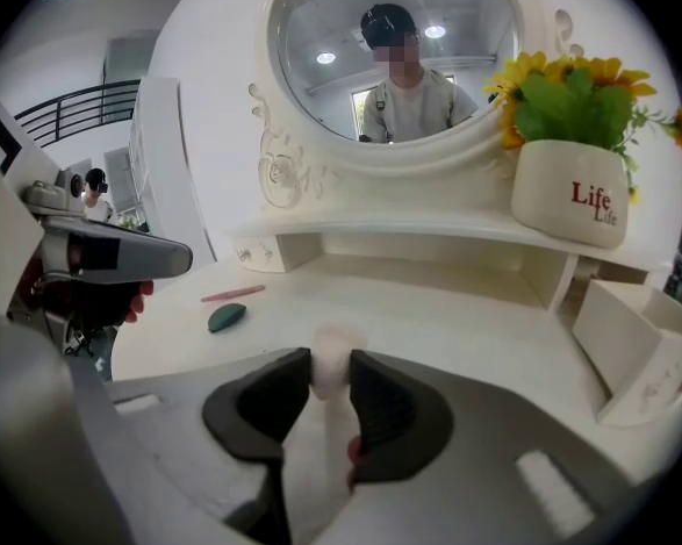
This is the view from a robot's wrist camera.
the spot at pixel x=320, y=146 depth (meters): 0.26
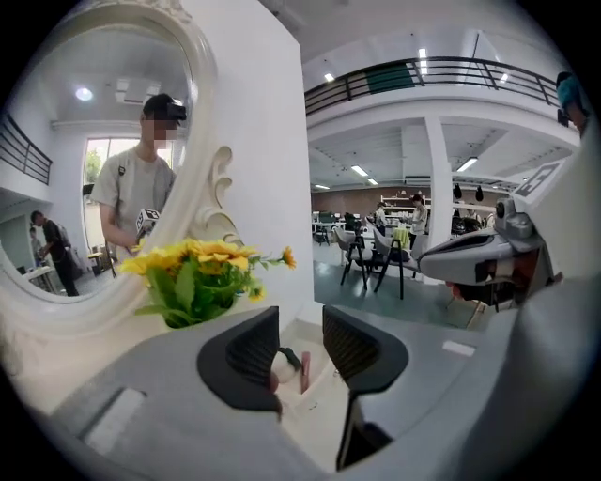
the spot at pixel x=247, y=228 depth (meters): 0.31
